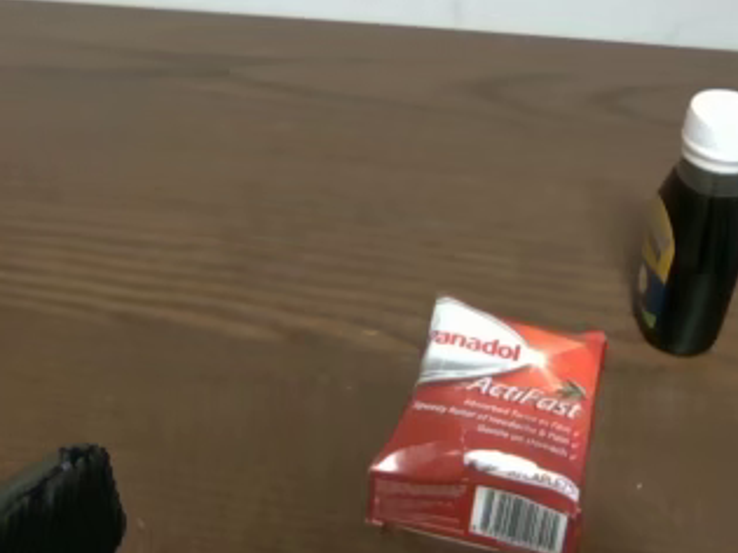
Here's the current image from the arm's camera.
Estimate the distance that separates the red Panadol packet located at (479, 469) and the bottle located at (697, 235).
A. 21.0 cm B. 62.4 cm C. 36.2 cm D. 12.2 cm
D.
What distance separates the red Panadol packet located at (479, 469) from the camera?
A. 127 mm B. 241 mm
B.
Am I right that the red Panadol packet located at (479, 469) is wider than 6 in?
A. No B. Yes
A.
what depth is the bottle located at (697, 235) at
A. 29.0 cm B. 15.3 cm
A.
